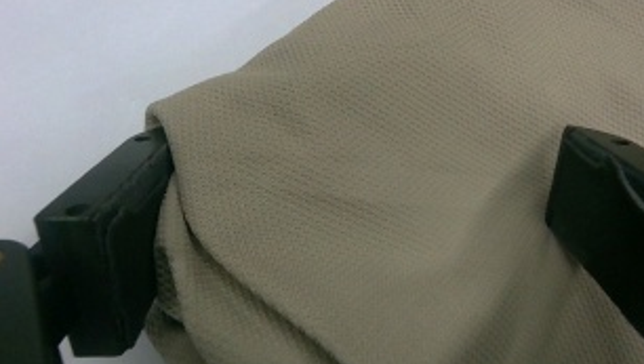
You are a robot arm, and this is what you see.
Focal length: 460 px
Q: what is distance of the spot at pixel (520, 87) to the camera
A: 4.0in
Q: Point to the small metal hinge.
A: The camera can't see the small metal hinge from here.
Q: Report the depth value at the cloth @ (445, 106).
A: 3.9in
